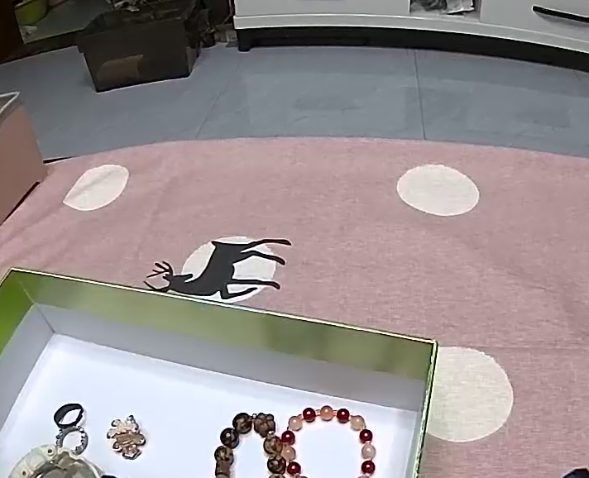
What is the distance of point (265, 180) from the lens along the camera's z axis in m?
0.463

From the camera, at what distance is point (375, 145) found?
0.480 meters

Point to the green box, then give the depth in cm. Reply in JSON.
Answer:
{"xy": [223, 313], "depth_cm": 26.6}

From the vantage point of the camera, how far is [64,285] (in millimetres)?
297

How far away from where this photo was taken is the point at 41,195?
490mm

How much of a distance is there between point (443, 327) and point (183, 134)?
121.3 cm

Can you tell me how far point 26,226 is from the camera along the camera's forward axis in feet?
1.483

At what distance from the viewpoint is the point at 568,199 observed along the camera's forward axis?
16.49 inches

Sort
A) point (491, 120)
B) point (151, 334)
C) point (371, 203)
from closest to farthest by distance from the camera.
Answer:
point (151, 334) → point (371, 203) → point (491, 120)

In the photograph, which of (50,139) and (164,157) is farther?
(50,139)

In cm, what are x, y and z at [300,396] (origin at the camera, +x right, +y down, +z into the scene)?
(0.3, 9.4, 29.6)

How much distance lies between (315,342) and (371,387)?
0.045m

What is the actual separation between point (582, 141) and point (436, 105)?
448 mm

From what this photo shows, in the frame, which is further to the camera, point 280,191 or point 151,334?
point 280,191

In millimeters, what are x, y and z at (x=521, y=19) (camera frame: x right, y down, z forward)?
(743, -792, 1520)

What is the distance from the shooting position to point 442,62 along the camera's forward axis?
164.9cm

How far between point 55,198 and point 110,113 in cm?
120.7

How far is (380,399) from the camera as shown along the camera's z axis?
281mm
